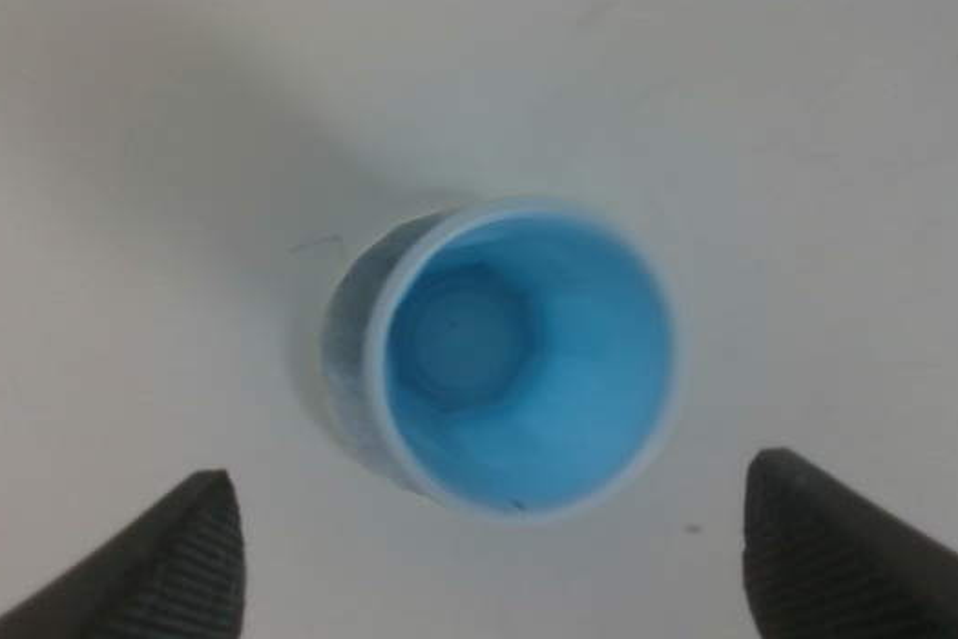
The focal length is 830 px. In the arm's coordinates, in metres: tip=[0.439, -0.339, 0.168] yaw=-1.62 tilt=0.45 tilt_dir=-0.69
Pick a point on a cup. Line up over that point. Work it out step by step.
Cup: pixel (500, 340)
Going straight down, the gripper lands at: (362, 411)
Offset right in the image ≈ 0.044 m
Offset up in the image ≈ 0.021 m
Image right, in the arm's axes = (cos(yaw), sin(yaw)) = (cos(-1.62), sin(-1.62)) = (-0.049, -0.999)
Image up, in the arm's axes = (-sin(yaw), cos(yaw)) = (0.999, -0.049)
Move = offset right × image right + offset up × image up = 0.044 × (-0.049, -0.999) + 0.021 × (0.999, -0.049) = (0.019, -0.045) m
Target = tip + move = (0.439, -0.339) + (0.019, -0.045) = (0.458, -0.384) m
Distance to move = √(0.019² + (-0.045)²) = 0.049 m
Lined up to begin with (within 0.02 m)? 0.049 ≥ 0.02, so no
